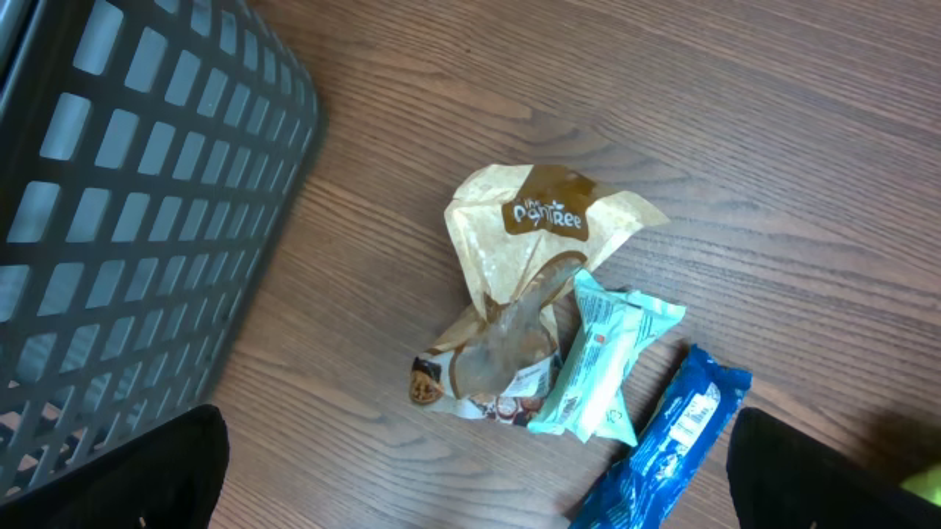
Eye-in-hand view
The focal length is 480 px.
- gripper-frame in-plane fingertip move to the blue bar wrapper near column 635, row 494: Right by 4.6 inches; down by 8.8 inches
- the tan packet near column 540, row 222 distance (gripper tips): 9.1 inches
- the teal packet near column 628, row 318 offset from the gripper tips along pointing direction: 8.4 inches
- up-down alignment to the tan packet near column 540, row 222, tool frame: Down by 1.5 inches
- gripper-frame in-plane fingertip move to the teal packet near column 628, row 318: Right by 4.3 inches; down by 4.2 inches
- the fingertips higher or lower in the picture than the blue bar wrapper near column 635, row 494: Higher
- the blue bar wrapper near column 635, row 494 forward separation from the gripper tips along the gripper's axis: 6.4 inches
